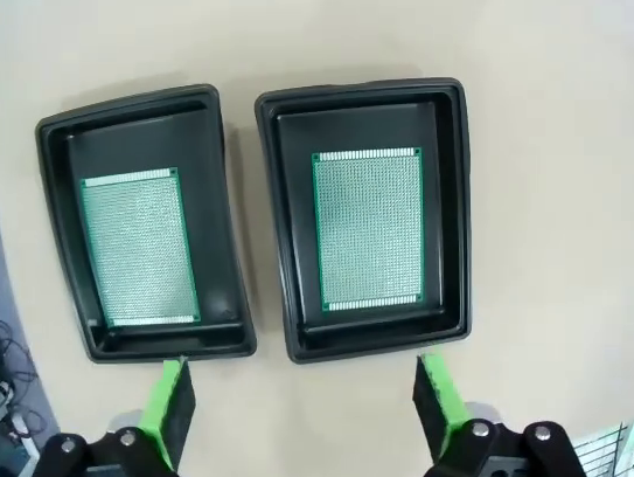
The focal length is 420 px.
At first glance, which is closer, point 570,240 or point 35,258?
point 35,258

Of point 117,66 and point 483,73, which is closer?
point 117,66

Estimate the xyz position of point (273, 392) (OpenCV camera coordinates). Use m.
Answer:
(-0.036, 0.130, 0.338)

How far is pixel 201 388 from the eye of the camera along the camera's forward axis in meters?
0.333

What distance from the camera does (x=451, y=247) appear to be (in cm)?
30.1

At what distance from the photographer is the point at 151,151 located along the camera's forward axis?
273 mm

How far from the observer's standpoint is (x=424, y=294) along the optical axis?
32.4 centimetres

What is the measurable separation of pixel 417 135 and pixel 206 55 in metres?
0.161

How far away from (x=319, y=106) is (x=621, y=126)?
278mm

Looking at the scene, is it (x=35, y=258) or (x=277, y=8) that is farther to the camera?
(x=35, y=258)

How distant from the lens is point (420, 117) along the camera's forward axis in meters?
0.289

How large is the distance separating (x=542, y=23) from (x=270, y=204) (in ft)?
0.869

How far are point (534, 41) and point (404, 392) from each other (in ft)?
1.030

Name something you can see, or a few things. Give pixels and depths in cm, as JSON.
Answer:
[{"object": "ESD trays", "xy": [280, 230], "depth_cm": 28.4}]

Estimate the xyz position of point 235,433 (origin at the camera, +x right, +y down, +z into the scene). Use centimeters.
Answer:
(-7.3, 17.5, 34.7)

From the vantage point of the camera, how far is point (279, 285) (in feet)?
0.961

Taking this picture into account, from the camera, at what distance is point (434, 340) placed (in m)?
0.304

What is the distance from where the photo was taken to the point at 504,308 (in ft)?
1.098
